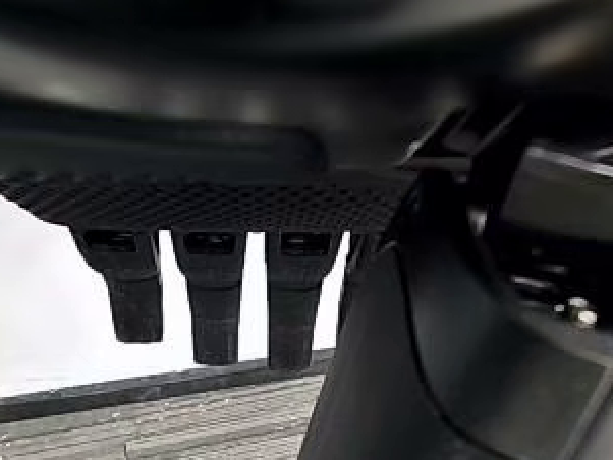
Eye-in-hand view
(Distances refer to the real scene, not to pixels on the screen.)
Distance of the spot at <261, 410> relative to the spot at <125, 296>? A rough figure will do.
around 52 cm
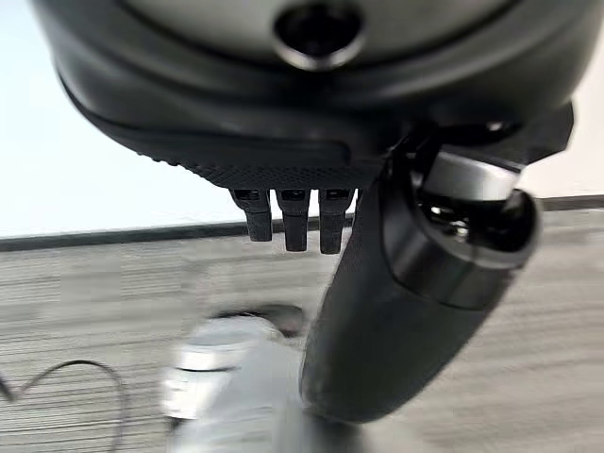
Distance of the spot at <186, 302> relative to the spot at <431, 275>? A rough figure will do.
around 62 cm
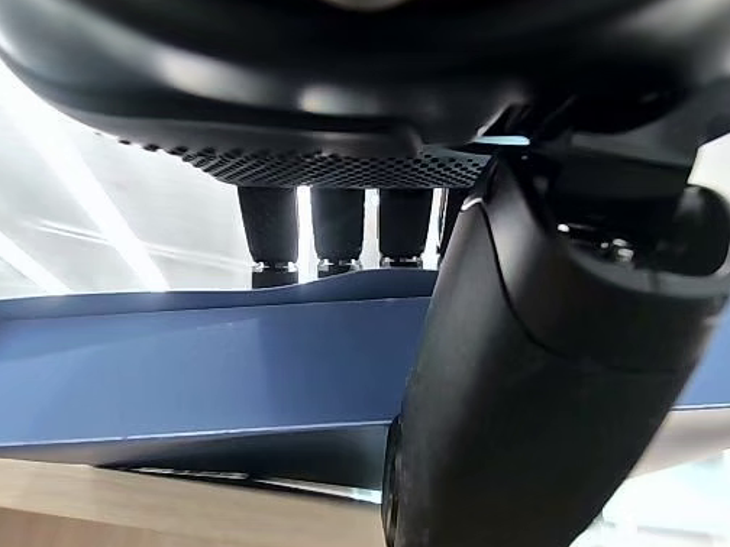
Distance of the spot at <177, 407> relative to the spot at <470, 174>? A rough figure will do.
around 9 cm
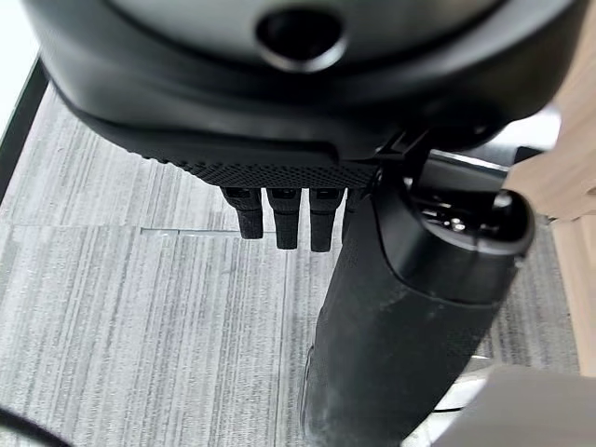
Distance of the spot at <574, 202> relative to the spot at <99, 264>? A rough figure will do.
around 85 cm
